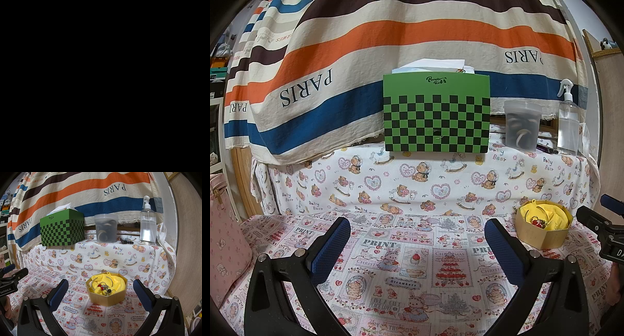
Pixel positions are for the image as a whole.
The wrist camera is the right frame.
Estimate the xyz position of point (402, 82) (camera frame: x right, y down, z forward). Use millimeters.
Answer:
(-22, -142, 222)

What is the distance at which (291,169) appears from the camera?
332 mm

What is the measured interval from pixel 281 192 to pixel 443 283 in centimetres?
46.7

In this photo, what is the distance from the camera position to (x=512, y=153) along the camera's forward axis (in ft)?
0.88

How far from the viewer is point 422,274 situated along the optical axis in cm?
18.1

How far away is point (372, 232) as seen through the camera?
0.861 ft

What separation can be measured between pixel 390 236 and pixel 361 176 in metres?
0.13

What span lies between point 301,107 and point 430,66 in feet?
0.87

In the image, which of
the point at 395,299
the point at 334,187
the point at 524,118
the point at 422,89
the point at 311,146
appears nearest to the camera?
the point at 395,299

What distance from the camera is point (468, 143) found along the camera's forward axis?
24.7 cm

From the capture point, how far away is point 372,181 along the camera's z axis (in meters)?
0.31

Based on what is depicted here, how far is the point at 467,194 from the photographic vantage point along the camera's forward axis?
0.964 ft

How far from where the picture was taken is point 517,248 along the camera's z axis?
0.203 feet

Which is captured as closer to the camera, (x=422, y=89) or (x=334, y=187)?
(x=422, y=89)

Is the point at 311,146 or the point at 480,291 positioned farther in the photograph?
the point at 311,146

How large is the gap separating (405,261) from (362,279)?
6.6 centimetres

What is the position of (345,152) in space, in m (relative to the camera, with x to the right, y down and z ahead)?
(-0.144, -0.042, 0.301)
